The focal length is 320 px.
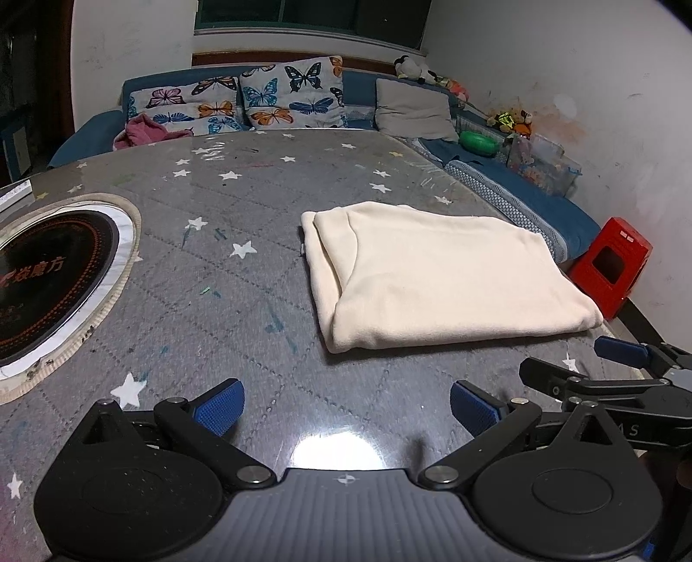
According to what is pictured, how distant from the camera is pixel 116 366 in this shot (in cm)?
16.8

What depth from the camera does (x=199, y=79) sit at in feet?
4.297

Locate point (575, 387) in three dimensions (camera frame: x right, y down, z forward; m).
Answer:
(0.125, 0.046, 0.139)

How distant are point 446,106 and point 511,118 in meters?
0.494

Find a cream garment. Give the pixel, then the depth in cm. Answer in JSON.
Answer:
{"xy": [437, 272], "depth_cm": 25.3}

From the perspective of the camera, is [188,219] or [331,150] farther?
[331,150]

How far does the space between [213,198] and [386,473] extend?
0.349 metres

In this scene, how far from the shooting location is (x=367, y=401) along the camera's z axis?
0.618 ft

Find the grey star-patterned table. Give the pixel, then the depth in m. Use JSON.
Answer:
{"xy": [242, 268], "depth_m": 0.252}

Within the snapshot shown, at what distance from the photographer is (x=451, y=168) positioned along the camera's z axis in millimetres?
1597

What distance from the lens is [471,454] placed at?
6.7 cm

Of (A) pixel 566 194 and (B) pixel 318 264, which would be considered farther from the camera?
(A) pixel 566 194

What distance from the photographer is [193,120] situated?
1310 millimetres

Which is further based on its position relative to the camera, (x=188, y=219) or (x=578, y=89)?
(x=578, y=89)

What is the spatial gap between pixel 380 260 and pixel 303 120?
170.7 cm

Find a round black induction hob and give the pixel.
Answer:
(47, 276)

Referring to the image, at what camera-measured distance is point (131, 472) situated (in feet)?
0.164

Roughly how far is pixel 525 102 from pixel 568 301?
230.3cm

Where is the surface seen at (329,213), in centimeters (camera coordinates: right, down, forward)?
(-1.7, -8.3, 28.7)

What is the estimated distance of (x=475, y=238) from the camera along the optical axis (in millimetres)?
313
